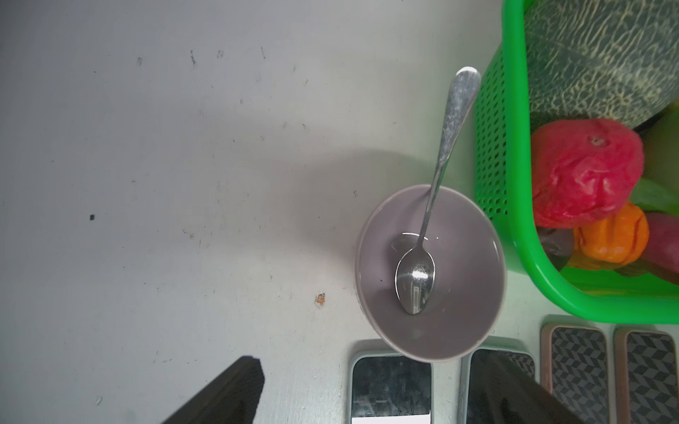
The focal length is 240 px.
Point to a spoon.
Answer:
(440, 154)

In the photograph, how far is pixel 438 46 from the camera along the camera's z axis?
0.272 m

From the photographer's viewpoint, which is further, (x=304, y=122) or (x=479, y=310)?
(x=304, y=122)

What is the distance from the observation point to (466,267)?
194mm

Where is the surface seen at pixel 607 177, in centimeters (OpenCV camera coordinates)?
(17.6, -2.4, 15.9)

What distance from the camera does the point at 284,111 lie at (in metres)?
0.236

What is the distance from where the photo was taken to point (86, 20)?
21.4cm

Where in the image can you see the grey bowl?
[463,283]

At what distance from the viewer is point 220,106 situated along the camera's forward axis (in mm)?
227

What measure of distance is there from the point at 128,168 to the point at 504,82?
31.4 cm

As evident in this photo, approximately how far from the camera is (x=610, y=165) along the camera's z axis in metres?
0.159

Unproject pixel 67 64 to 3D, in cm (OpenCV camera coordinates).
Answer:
(-24.2, -12.2, 20.6)

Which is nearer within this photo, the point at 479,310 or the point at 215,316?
the point at 479,310

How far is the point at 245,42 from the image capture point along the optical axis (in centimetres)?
23.8

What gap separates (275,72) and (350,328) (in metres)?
0.245

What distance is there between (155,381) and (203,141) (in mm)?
193

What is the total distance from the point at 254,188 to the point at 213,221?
0.146ft

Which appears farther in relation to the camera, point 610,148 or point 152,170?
point 152,170

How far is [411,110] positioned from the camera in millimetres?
256
